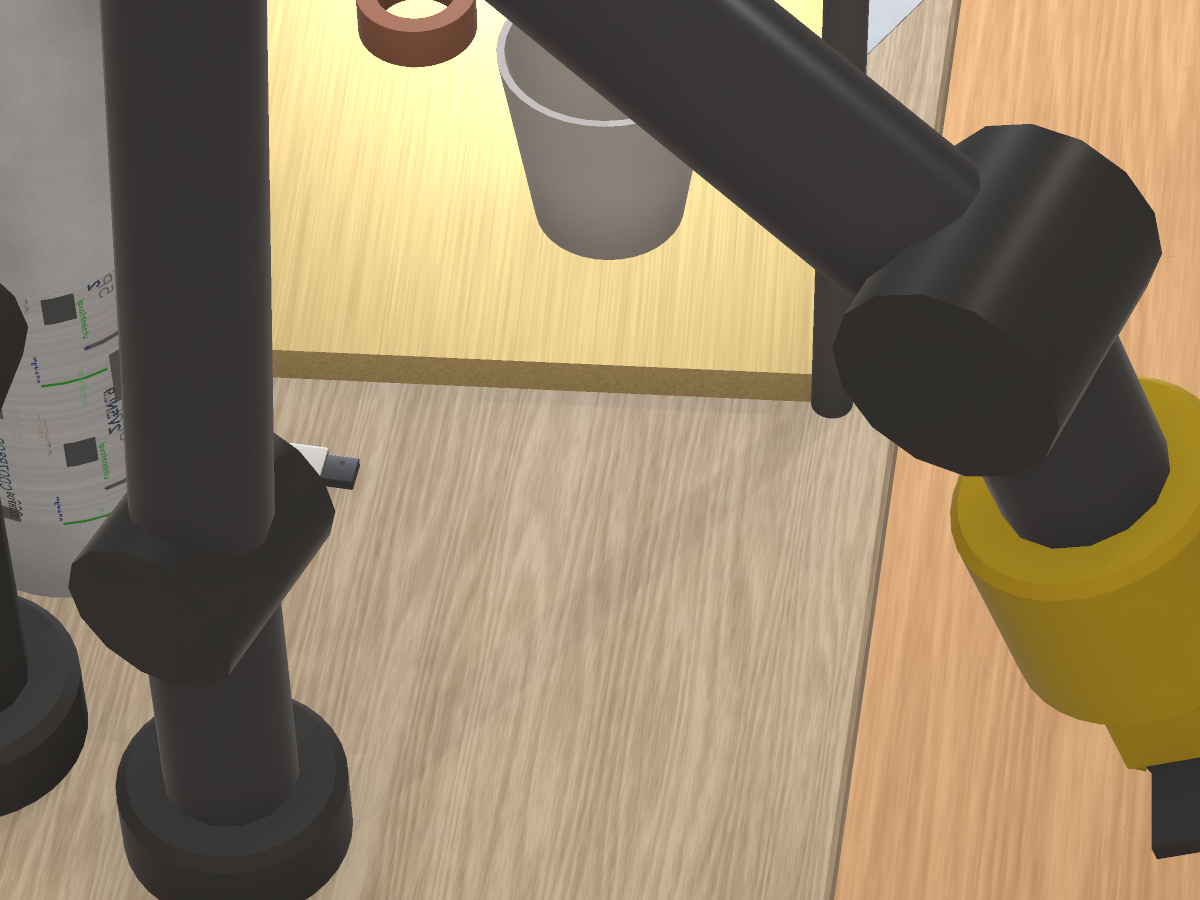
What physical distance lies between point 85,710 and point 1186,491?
53.5 cm

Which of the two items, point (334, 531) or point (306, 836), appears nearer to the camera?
point (306, 836)

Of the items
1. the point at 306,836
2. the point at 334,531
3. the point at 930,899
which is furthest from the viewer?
the point at 930,899

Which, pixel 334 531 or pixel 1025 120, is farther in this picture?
pixel 1025 120

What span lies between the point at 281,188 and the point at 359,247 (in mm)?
45

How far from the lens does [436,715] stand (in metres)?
1.55

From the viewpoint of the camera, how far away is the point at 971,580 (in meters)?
2.59

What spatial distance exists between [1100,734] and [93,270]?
116.1 cm

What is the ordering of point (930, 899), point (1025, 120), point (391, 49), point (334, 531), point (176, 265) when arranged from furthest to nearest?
point (1025, 120)
point (930, 899)
point (391, 49)
point (334, 531)
point (176, 265)

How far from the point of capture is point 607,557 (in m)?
1.59

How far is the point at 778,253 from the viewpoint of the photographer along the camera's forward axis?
1.67m

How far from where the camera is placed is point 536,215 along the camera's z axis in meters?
1.68

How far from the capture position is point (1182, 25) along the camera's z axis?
290.6cm

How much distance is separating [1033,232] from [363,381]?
0.62 metres

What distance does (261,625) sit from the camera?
1.39 meters

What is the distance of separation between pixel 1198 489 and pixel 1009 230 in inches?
3.89

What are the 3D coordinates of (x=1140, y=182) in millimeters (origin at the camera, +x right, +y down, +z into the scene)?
(343, -170, 2810)

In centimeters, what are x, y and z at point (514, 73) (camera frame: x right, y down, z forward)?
(-3.2, -14.0, 164.7)

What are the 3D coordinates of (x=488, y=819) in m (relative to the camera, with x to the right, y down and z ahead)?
(-0.038, 0.127, 1.517)

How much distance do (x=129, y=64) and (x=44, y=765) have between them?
37.5 centimetres

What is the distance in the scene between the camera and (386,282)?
1666 millimetres

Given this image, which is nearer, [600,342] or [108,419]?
[108,419]

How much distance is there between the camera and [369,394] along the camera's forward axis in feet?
5.41
